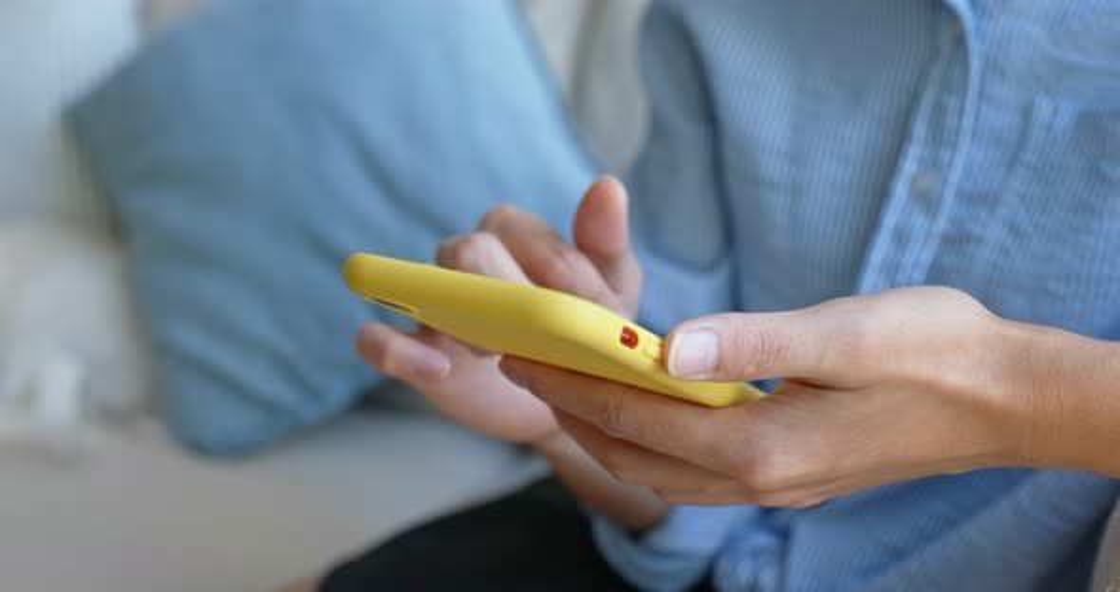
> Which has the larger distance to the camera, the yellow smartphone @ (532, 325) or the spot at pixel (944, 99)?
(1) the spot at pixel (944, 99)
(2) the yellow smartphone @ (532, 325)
(1) the spot at pixel (944, 99)
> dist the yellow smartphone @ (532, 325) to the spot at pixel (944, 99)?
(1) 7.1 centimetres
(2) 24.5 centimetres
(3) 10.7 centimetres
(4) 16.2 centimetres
(2) 24.5 centimetres
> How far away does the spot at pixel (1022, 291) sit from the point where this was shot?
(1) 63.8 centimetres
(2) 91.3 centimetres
(1) 63.8 centimetres
